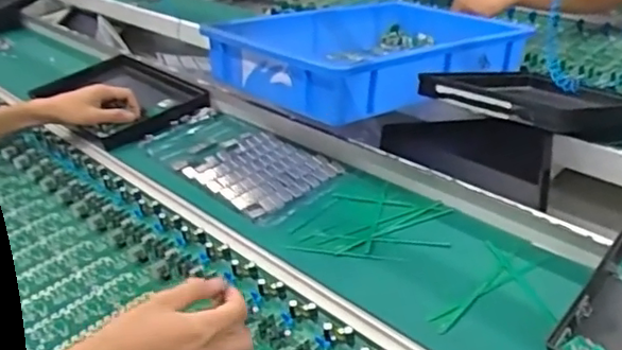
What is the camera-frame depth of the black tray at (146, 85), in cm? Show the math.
Edges: (29, 92), (209, 103)
True size across the view ≈ 31.0 cm
Size in the image = sqrt((209 - 29)^2 + (103 - 92)^2) = 180 px
Focal length ≈ 640 px
Depth = focal length * true size / size in the image = 640 * 31.0 / 180 = 110.2 cm
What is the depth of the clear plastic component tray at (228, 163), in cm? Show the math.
Edges: (138, 143), (344, 171)
True size across the view ≈ 28.9 cm
Size in the image = sqrt((344 - 138)^2 + (171 - 143)^2) = 208 px
Depth = focal length * true size / size in the image = 640 * 28.9 / 208 = 88.9 cm
